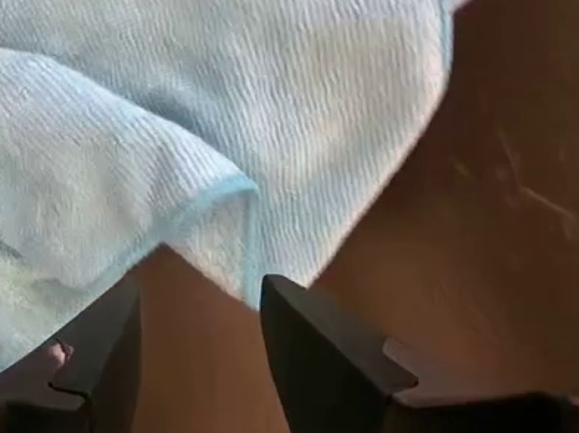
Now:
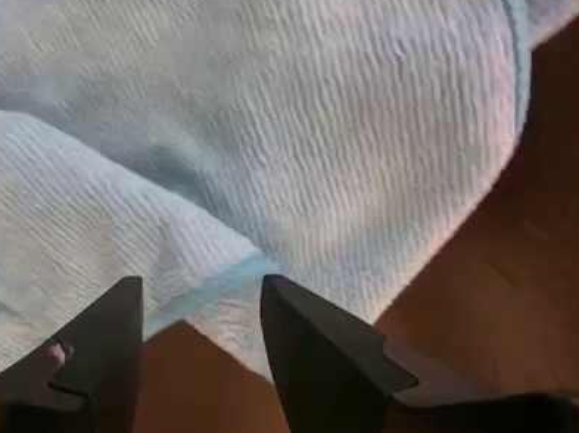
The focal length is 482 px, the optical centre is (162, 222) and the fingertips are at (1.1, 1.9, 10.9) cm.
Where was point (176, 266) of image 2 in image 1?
[174, 179]
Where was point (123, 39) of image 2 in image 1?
out of view
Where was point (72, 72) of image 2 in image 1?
[81, 22]
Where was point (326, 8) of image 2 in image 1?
out of view
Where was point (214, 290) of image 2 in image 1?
[204, 201]
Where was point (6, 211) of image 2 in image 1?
[17, 136]
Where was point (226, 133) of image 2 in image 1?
[214, 76]
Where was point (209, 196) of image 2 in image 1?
[198, 131]
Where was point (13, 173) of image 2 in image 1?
[27, 99]
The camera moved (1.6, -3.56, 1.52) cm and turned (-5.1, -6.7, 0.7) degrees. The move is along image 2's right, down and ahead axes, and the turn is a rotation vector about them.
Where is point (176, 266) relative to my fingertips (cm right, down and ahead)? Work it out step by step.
In image 1: (174, 179)
Lens distortion: small
With the camera's turn undone = (174, 179) rotated by (5.1, 6.7, -0.7) degrees = (231, 134)
Shift in y = 134 − 266 = -132 px
Pixels from centre = 134 − 222 = -88 px
Depth = (focal length × move down − pixels from centre × move ahead) ÷ shift = (482 × (-3.56) − (-88) × 1.52) ÷ (-132) = (-1715.92 − (-133.76)) ÷ (-132) = -1582.16 ÷ (-132) = 12.0 cm
Right of the camera = (x − centre x) × depth ÷ focal length = (176 − 162) × 12.0 ÷ 482 = 0.3 cm
Down from the camera = (y − centre y) × depth ÷ focal length = (266 − 222) × 12.0 ÷ 482 = 1.1 cm
From the fingertips = (right, down, depth) − fingertips = (0.3, 1.1, 12.0) − (1.1, 1.9, 10.9) = (-0.8, -0.8, 1.1) cm
Between the fingers? maybe
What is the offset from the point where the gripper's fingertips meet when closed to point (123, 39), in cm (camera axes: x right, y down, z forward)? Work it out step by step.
In image 1: out of view, so can't triangulate
Depth by eye ≈ 13.4 cm
Right of the camera = (x − centre x) × depth ÷ focal length = (123 − 162) × 13.4 ÷ 482 = -1.1 cm
Down from the camera = (y − centre y) × depth ÷ focal length = (39 − 222) × 13.4 ÷ 482 = -5.1 cm
From the fingertips = (right, down, depth) − fingertips = (-1.1, -5.1, 13.4) − (1.1, 1.9, 10.9) = (-2.2, -7.0, 2.5) cm
Between the fingers? no
